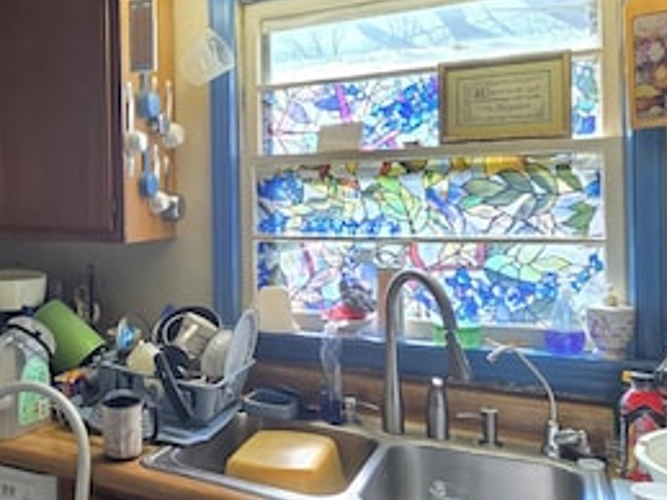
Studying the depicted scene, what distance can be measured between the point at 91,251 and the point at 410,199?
1.04 meters

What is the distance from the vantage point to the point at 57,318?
192 centimetres

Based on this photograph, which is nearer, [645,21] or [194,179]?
[645,21]

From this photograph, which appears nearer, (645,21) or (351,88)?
(645,21)

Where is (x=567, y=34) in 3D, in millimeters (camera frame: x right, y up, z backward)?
(552, 546, -1880)

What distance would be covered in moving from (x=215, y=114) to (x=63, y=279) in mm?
782

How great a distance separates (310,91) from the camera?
207cm

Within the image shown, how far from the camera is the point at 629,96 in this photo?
173cm

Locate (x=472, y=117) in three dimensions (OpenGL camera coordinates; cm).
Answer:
(33, 35, -190)

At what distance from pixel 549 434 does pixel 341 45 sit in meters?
1.15

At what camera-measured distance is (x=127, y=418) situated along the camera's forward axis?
149 cm

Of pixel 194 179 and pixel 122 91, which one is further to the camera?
pixel 194 179

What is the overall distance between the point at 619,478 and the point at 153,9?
156 centimetres

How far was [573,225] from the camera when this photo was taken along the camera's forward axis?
6.25ft

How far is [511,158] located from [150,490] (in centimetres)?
123

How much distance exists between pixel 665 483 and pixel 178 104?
1.52 meters

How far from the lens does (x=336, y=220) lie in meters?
2.06

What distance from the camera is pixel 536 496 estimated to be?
5.49 feet

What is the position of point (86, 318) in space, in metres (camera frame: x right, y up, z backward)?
(-0.81, -0.23, -2.11)

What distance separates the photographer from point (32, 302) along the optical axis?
1.90m

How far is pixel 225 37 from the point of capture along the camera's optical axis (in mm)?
2020
